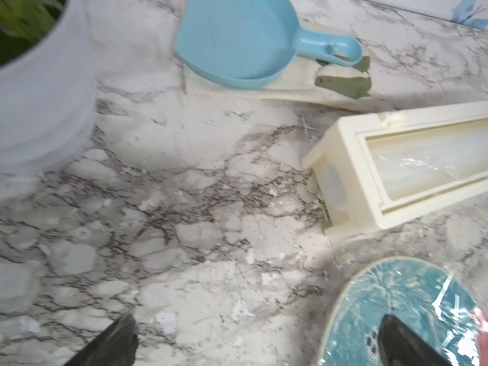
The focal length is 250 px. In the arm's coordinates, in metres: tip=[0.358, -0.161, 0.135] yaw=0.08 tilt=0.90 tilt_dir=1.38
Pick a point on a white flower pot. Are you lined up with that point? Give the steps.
White flower pot: pixel (10, 120)
Where the gripper would land if lowered vertically: (205, 307)
Offset right in the picture ≈ -0.118 m
Offset up in the picture ≈ 0.086 m
Picture right, in the arm's axes = (cos(yaw), sin(yaw)) = (cos(0.08), sin(0.08)) = (0.997, 0.080)
Picture up, in the arm's axes = (-sin(yaw), cos(yaw)) = (-0.080, 0.997)
Move = offset right × picture right + offset up × picture up = -0.118 × (0.997, 0.080) + 0.086 × (-0.080, 0.997) = (-0.125, 0.076) m
Goal = tip + move = (0.358, -0.161) + (-0.125, 0.076) = (0.233, -0.085) m
Distance to move = √((-0.125)² + 0.076²) = 0.146 m
Lined up (within 0.02 m)? 0.146 ≥ 0.02, so no
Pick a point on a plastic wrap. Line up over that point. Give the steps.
Plastic wrap: pixel (403, 287)
Where the gripper would land if lowered vertically: (205, 307)
Offset right in the picture ≈ 0.192 m
Offset up in the picture ≈ 0.015 m
Picture right, in the arm's axes = (cos(yaw), sin(yaw)) = (cos(0.08), sin(0.08)) = (0.997, 0.080)
Picture up, in the arm's axes = (-sin(yaw), cos(yaw)) = (-0.080, 0.997)
Move = offset right × picture right + offset up × picture up = 0.192 × (0.997, 0.080) + 0.015 × (-0.080, 0.997) = (0.190, 0.030) m
Goal = tip + move = (0.358, -0.161) + (0.190, 0.030) = (0.548, -0.131) m
Distance to move = √(0.190² + 0.030²) = 0.192 m
Lined up to begin with (within 0.02 m)? 0.192 ≥ 0.02, so no
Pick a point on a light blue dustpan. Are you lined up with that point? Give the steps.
Light blue dustpan: pixel (241, 37)
Where the gripper would land if lowered vertically: (205, 307)
Offset right in the picture ≈ 0.019 m
Offset up in the picture ≈ 0.271 m
Picture right, in the arm's axes = (cos(yaw), sin(yaw)) = (cos(0.08), sin(0.08)) = (0.997, 0.080)
Picture up, in the arm's axes = (-sin(yaw), cos(yaw)) = (-0.080, 0.997)
Move = offset right × picture right + offset up × picture up = 0.019 × (0.997, 0.080) + 0.271 × (-0.080, 0.997) = (-0.003, 0.272) m
Goal = tip + move = (0.358, -0.161) + (-0.003, 0.272) = (0.355, 0.111) m
Distance to move = √((-0.003)² + 0.272²) = 0.272 m
Lined up (within 0.02 m)? 0.272 ≥ 0.02, so no
